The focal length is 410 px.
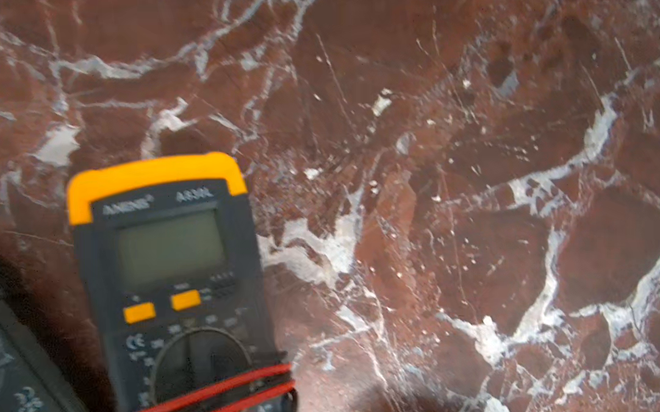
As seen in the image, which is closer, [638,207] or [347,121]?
[347,121]

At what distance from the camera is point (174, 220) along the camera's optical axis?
6.06 inches

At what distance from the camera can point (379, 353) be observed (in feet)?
0.676

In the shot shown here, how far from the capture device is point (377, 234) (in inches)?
8.46

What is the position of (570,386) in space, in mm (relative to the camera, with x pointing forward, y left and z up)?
(236, -129, -93)

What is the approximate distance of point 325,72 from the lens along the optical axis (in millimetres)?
219

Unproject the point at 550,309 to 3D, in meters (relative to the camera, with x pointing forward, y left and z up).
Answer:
(0.239, -0.118, -0.054)

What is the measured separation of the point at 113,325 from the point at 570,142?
254 mm

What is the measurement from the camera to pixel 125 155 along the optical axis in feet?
0.597

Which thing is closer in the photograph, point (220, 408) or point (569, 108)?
point (220, 408)

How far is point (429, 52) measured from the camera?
239mm

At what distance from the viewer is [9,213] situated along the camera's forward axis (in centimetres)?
16.3

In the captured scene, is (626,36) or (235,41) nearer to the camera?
(235,41)

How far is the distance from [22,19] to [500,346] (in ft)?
0.912

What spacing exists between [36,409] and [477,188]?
0.227 meters

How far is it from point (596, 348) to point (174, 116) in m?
0.254

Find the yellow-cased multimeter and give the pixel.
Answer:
(190, 331)

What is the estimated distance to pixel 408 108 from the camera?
9.07 inches
